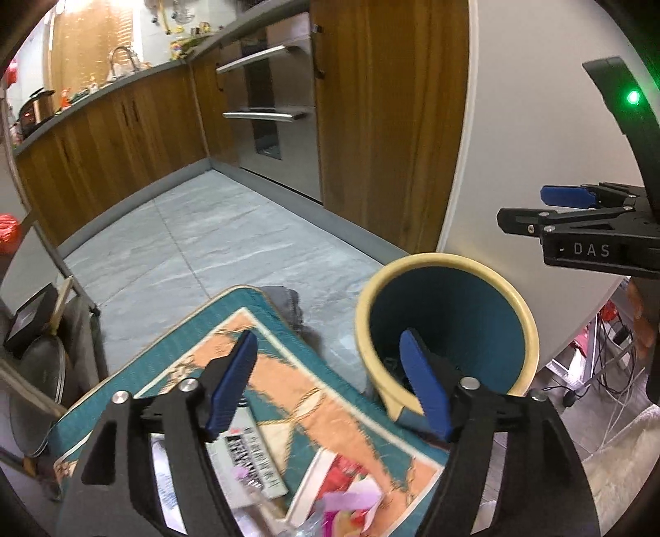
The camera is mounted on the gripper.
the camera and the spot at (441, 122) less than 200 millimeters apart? No.
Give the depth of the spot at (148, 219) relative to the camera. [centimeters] About 108.3 centimeters.
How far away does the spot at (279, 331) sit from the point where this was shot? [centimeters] About 32.9 centimeters.
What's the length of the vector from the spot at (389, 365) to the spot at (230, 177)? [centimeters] About 130.1 centimeters.
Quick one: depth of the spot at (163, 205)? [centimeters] About 116.7 centimeters.
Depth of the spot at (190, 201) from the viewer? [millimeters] About 1158 millimeters.
